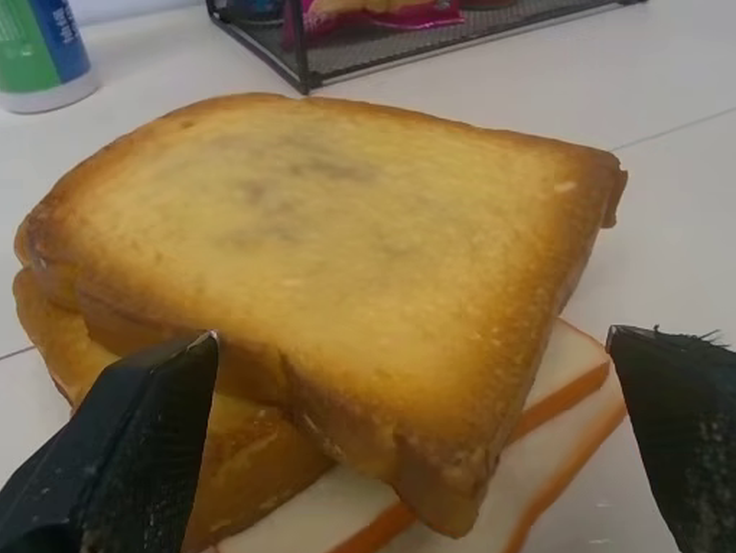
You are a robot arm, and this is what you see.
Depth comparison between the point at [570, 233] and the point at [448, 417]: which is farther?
The point at [570, 233] sits farther back.
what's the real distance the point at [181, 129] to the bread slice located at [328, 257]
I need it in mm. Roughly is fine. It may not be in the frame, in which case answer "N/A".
Around 87 millimeters.
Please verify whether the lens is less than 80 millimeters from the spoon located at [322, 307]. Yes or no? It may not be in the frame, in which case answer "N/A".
N/A
